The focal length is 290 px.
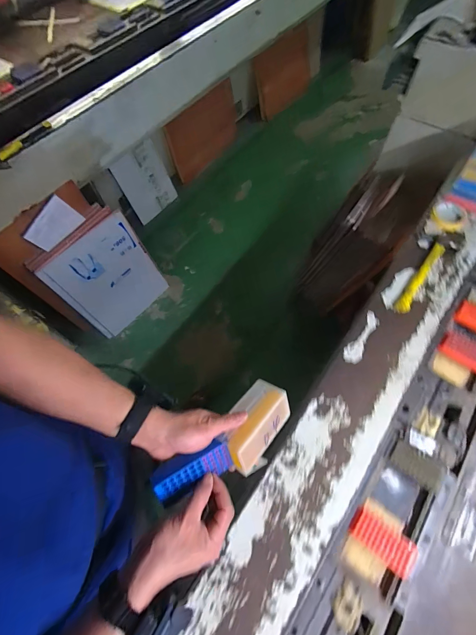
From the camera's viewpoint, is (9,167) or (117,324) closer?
(9,167)

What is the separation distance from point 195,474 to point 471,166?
1019mm

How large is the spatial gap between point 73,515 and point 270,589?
379mm

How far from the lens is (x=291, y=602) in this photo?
49.4cm

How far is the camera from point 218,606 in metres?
0.499

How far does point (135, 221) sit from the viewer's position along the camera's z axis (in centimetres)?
202.9

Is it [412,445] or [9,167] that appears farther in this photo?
[9,167]

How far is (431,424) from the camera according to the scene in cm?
66.3

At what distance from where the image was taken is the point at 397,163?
1206 mm

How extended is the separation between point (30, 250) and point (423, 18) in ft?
5.855

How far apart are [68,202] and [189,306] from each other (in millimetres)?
777

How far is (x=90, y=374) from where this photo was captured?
1.266 feet

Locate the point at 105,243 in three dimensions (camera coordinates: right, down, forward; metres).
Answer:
(-0.640, -0.361, 1.417)

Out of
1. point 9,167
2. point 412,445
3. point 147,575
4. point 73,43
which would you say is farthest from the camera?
point 73,43

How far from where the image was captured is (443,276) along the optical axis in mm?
762

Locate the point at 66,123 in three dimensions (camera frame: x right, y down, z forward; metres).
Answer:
(-0.688, -0.780, 1.173)

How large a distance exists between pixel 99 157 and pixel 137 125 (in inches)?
11.27

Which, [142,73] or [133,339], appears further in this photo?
[133,339]

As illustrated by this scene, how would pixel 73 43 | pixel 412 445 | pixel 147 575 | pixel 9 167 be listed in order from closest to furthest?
pixel 147 575 < pixel 412 445 < pixel 9 167 < pixel 73 43

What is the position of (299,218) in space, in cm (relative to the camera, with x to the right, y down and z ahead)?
(50.5, -80.7, 237.8)

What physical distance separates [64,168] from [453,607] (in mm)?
1732

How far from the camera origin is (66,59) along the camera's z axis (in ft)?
5.089

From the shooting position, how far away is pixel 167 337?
172.1cm
